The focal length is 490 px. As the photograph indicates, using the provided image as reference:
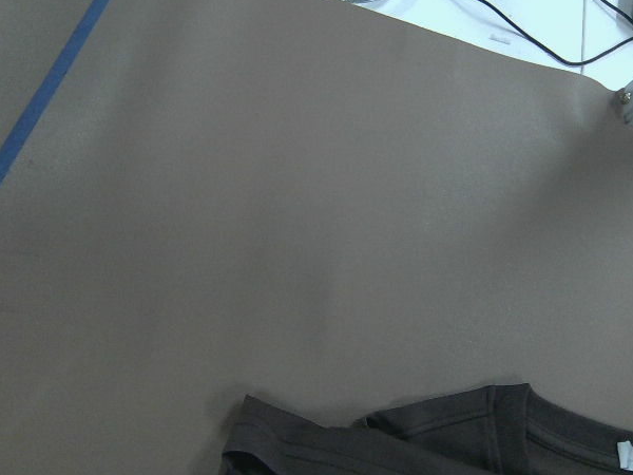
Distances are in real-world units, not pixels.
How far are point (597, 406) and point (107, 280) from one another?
0.920 ft

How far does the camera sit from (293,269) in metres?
0.28

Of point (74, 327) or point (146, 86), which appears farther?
point (146, 86)

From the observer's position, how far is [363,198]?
0.988 feet

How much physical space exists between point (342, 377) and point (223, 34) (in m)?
0.23

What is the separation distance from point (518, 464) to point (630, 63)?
48.4 centimetres

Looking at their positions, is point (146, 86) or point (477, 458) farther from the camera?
point (146, 86)

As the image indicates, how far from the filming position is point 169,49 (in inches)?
12.53

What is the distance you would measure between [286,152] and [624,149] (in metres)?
0.24

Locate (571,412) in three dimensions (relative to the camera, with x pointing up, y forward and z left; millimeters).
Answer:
(-97, 271, -142)

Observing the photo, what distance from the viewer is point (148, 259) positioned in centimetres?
26.6

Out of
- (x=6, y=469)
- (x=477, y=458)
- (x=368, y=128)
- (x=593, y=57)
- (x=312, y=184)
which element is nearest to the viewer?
(x=6, y=469)

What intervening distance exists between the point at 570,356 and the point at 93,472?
0.857ft

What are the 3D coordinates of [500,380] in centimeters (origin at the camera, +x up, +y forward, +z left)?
(-8.0, 27.3, -10.3)

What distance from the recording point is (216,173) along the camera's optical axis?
0.29 meters

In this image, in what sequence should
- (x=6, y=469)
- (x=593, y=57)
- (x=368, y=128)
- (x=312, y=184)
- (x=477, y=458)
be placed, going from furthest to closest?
(x=593, y=57) → (x=368, y=128) → (x=312, y=184) → (x=477, y=458) → (x=6, y=469)

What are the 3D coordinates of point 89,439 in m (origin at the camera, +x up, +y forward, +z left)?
(-0.095, 0.230, 0.107)

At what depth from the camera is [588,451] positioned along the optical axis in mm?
264

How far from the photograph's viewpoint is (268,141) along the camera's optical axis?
30.5 cm

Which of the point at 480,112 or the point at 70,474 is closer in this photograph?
the point at 70,474

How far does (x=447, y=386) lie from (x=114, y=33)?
11.69 inches

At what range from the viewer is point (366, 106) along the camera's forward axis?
0.33 m

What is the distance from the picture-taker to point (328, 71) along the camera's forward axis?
333mm
